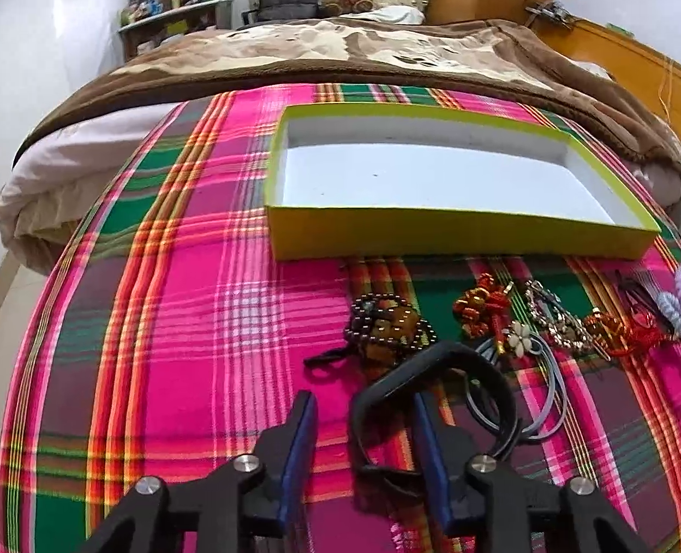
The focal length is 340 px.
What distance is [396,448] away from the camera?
0.367 feet

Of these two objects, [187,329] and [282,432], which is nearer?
[282,432]

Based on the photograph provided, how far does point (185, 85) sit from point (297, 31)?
880mm

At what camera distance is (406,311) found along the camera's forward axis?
0.133 m

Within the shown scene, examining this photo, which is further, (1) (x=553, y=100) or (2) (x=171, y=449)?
(1) (x=553, y=100)

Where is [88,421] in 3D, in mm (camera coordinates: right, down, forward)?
(-115, 60, 109)

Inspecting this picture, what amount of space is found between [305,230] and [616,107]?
3.523ft

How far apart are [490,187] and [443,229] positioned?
0.100m

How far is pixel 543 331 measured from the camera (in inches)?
5.78

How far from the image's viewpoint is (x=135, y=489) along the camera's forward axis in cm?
5.8

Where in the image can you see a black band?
(423,369)

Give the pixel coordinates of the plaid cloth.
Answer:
(178,320)

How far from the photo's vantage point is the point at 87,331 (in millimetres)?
139

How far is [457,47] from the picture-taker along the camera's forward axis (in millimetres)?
1080

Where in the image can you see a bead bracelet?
[385,323]

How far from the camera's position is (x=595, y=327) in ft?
0.473

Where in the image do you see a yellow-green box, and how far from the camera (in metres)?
(456, 244), 0.170 metres

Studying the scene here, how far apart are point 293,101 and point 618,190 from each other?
0.336m

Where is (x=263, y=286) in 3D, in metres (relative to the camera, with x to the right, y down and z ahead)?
(-0.037, 0.005, 0.161)

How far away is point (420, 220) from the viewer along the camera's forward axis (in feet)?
0.511

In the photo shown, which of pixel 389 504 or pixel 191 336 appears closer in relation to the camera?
pixel 389 504

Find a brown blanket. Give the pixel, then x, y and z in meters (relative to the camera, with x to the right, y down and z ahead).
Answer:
[369,53], at (0.072, -0.672, 0.841)
